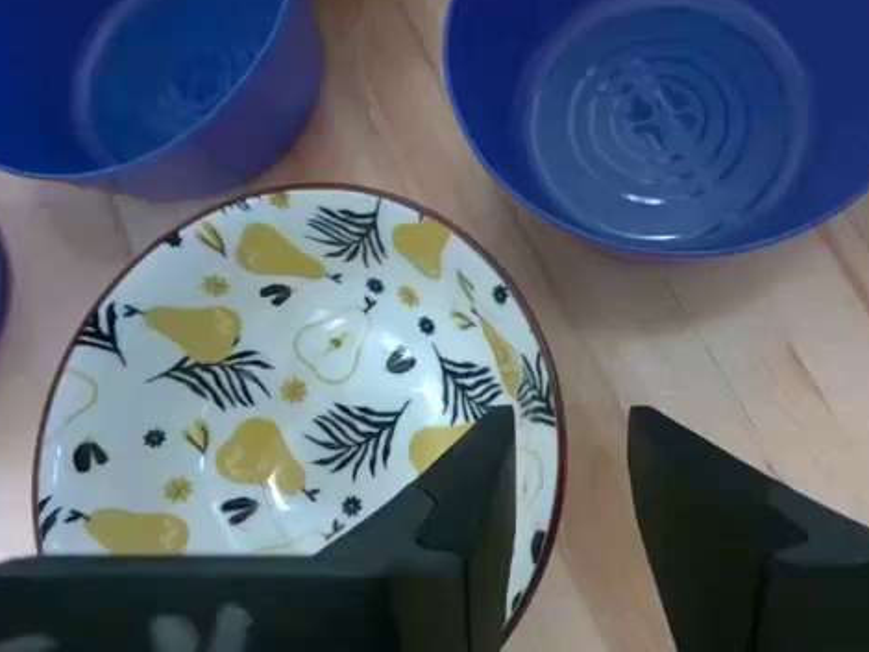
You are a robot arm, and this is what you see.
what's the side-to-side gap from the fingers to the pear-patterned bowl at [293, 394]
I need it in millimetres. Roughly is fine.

75 mm left

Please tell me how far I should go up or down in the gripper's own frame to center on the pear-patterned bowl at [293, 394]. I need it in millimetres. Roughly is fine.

24 mm down

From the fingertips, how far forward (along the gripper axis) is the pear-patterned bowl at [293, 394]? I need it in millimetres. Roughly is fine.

around 59 mm

